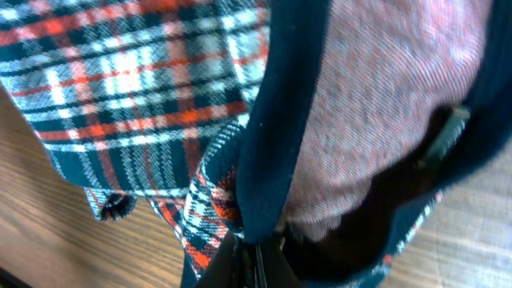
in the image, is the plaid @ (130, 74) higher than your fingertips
Yes.
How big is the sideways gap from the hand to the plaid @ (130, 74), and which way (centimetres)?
7.0 centimetres to the left, roughly.
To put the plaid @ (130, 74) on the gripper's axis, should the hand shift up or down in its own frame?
Move up.
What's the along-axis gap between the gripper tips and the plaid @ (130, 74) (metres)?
Roughly 0.077 metres.
